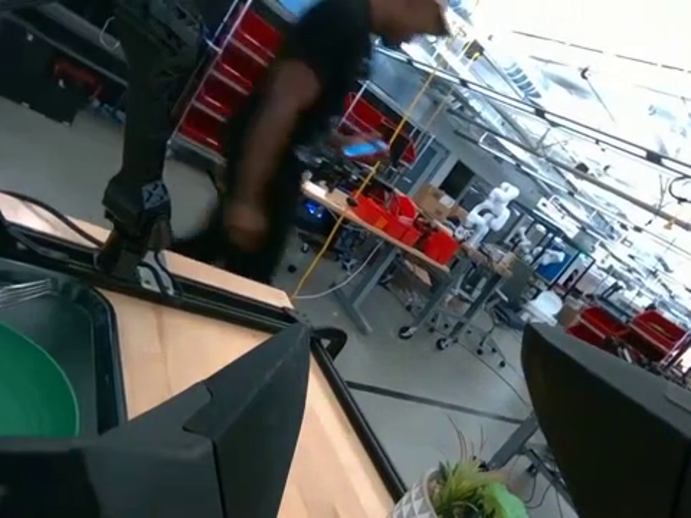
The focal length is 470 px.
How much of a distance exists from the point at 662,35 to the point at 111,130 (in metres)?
4.369

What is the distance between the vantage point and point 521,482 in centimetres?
260.4

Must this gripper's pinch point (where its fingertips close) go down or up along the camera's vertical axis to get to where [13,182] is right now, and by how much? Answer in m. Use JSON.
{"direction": "up", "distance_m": 0.415}

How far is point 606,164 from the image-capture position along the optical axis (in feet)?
14.328

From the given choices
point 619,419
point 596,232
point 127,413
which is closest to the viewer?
point 619,419

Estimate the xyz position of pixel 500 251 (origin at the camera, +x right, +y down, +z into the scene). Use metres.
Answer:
(1.198, -0.061, 3.544)

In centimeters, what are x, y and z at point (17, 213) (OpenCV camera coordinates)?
(-46.2, -6.4, 67.6)

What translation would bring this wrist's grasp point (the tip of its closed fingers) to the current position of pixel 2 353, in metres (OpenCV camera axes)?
(-0.330, 0.068, 0.329)

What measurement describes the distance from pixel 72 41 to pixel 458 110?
348.4 cm

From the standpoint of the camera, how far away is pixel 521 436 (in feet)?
8.191

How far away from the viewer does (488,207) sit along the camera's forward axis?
11.171 ft

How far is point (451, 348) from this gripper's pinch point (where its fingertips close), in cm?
418.0

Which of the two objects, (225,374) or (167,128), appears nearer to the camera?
(225,374)

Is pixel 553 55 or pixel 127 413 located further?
pixel 553 55

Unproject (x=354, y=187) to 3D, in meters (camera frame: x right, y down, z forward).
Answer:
(0.062, -0.451, 2.958)

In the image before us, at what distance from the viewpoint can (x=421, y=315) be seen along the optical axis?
371.3 cm

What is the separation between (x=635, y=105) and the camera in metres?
3.871

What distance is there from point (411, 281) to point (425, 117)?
191.3 centimetres

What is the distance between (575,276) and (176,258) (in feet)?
14.680

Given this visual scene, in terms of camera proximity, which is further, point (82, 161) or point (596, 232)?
point (596, 232)

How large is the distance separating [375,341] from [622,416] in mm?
3280

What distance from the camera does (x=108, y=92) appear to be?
3.485m

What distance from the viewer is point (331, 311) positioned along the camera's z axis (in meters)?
3.300

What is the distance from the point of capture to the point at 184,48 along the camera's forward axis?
497mm

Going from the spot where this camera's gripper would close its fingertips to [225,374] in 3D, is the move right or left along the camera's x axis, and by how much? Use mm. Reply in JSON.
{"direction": "left", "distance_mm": 36}

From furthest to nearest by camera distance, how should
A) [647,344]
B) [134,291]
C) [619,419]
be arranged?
[647,344]
[134,291]
[619,419]

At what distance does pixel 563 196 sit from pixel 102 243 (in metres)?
4.729
